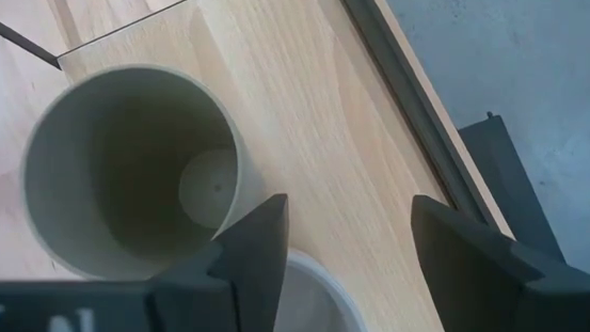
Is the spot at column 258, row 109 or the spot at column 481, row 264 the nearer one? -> spot at column 481, row 264
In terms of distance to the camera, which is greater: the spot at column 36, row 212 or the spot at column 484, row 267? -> spot at column 36, row 212
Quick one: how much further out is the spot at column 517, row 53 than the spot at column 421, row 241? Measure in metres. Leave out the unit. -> 1.088
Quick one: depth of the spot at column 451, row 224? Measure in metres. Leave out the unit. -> 0.081
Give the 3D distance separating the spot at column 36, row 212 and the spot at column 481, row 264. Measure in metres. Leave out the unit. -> 0.137
